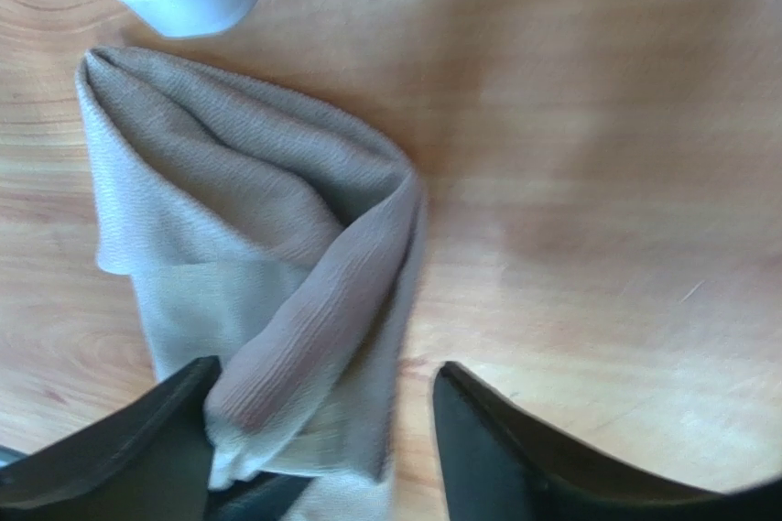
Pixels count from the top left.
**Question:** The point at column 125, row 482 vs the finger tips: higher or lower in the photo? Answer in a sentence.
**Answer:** The point at column 125, row 482 is lower in the photo.

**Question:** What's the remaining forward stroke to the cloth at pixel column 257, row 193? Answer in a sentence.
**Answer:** In the gripper's forward direction, the gap from the tips to the cloth at pixel column 257, row 193 measures 38 millimeters.

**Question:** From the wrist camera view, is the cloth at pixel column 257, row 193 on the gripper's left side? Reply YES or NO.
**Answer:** YES

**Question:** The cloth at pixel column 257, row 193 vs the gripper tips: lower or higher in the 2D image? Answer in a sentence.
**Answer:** The cloth at pixel column 257, row 193 is higher in the 2D image.

